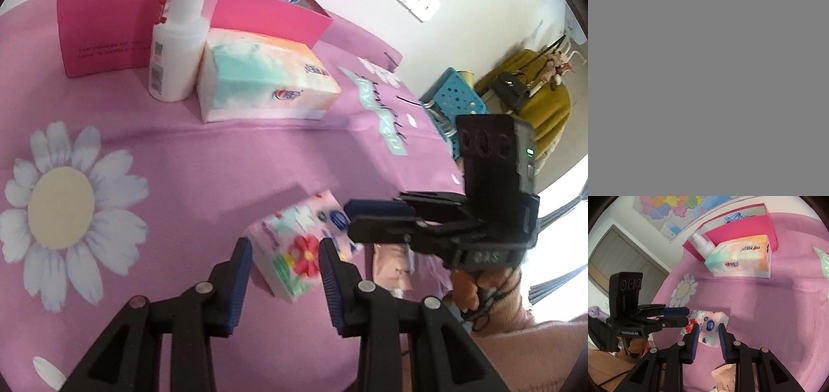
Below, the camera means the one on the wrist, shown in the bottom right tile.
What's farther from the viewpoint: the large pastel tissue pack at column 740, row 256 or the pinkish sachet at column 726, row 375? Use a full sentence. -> Depth comparison of the large pastel tissue pack at column 740, row 256 and the pinkish sachet at column 726, row 375: the farther is the large pastel tissue pack.
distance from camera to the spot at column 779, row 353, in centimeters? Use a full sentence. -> The spot at column 779, row 353 has a depth from the camera of 7.7 centimeters.
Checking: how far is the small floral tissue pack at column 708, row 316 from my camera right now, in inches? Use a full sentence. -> Looking through the camera, the small floral tissue pack at column 708, row 316 is about 5.5 inches away.
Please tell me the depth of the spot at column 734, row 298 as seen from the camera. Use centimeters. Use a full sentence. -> From the lens, the spot at column 734, row 298 is about 16.2 centimeters away.
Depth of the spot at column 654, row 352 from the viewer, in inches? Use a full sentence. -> Relative to the camera, the spot at column 654, row 352 sits at a depth of 2.3 inches.
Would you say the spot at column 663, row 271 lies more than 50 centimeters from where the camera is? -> Yes.
